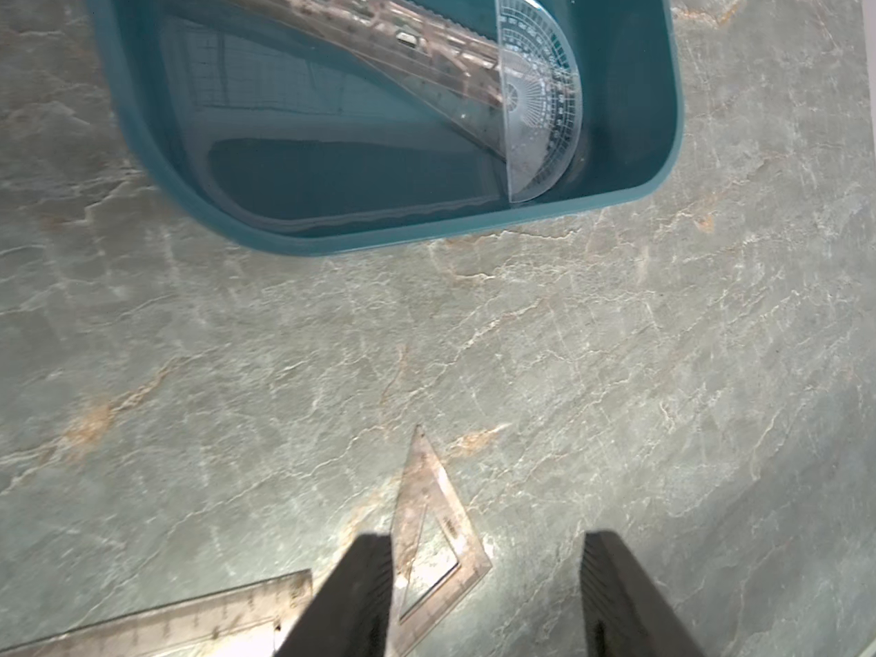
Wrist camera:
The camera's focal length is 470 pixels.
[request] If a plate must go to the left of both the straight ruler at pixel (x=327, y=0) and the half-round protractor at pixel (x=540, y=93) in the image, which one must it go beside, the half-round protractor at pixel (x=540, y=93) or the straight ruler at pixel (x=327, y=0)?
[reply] the straight ruler
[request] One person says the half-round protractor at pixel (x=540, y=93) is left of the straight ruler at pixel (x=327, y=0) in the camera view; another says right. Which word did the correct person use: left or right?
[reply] right
